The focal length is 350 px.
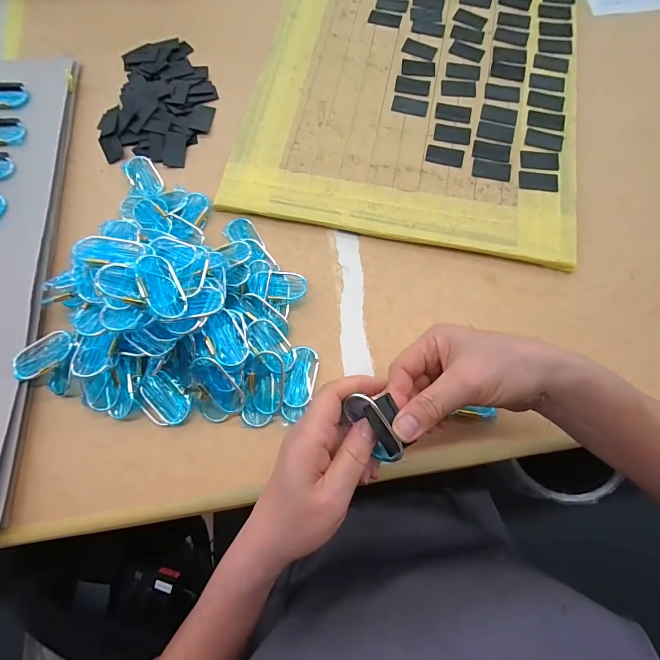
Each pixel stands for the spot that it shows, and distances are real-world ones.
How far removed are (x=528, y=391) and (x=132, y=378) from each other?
1.081 ft

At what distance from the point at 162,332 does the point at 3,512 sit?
0.654 ft

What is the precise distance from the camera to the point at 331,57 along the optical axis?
451 mm

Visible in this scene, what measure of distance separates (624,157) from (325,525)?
1.727 feet

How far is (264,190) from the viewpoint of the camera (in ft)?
1.297

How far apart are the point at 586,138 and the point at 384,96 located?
0.894 feet

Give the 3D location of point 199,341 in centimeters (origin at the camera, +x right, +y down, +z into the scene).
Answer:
(-11.6, 1.0, 31.4)

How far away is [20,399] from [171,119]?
34.5 cm

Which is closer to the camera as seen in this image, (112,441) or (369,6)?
(112,441)

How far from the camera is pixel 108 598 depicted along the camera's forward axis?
0.491 m

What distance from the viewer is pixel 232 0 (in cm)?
50.7

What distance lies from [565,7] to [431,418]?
588mm

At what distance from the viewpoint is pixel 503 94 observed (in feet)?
1.426

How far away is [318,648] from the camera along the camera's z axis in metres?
0.226

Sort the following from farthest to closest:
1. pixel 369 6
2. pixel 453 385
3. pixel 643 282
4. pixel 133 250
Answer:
pixel 369 6 > pixel 643 282 > pixel 133 250 > pixel 453 385

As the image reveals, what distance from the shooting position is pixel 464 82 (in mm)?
439

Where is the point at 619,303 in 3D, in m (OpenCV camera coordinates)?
(0.297, -0.027, 0.364)

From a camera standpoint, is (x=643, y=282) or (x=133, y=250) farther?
(x=643, y=282)

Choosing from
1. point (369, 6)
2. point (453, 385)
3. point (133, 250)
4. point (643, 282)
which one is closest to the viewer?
point (453, 385)

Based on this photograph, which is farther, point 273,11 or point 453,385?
point 273,11

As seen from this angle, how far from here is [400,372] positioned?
26.7cm

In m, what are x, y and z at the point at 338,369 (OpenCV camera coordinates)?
(0.008, 0.038, 0.344)

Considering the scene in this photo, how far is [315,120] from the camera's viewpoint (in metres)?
0.424
